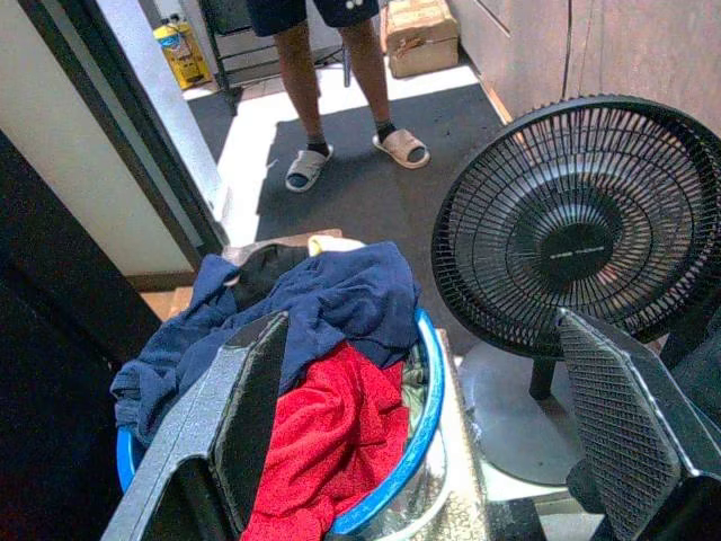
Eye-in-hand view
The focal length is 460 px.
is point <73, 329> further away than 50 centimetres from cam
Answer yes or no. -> No.
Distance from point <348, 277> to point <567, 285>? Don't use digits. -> Twenty-six centimetres.
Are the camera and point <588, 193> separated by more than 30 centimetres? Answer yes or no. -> Yes.
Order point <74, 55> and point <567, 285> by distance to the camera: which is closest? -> Point <567, 285>.
